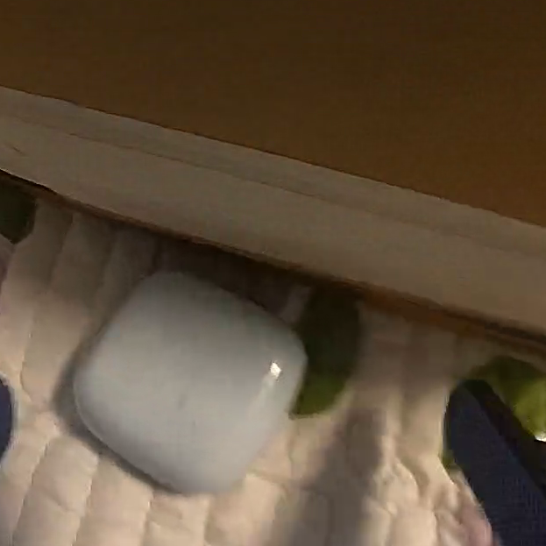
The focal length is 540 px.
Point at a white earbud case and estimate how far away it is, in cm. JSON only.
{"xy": [195, 377], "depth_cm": 11.6}
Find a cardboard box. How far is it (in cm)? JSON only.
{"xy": [321, 31], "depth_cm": 5.7}
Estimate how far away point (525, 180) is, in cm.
6.4
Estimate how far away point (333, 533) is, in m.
0.11
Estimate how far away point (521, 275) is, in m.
0.09
